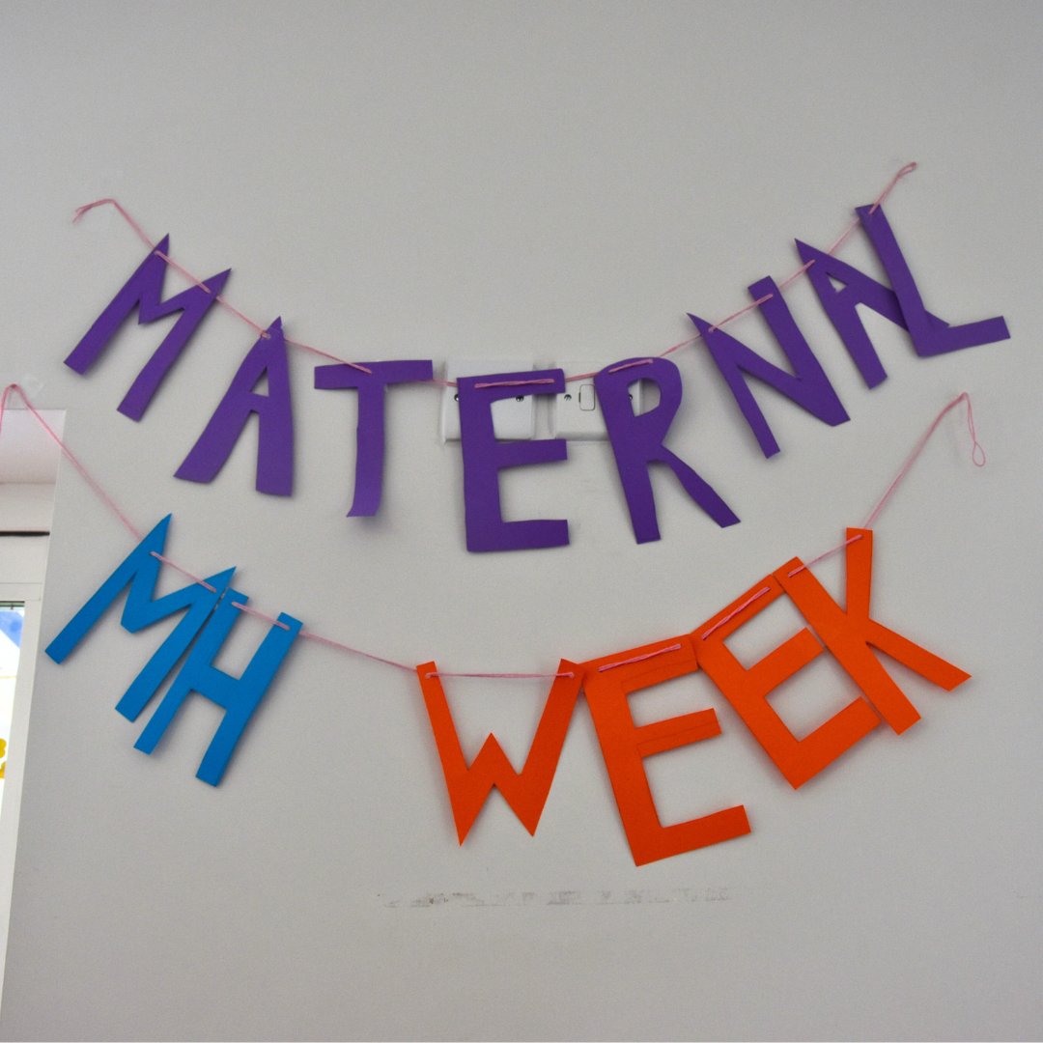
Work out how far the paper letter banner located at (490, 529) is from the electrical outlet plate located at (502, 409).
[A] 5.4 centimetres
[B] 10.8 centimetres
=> B
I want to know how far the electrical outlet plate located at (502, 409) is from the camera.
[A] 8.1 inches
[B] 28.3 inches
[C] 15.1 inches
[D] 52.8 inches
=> D
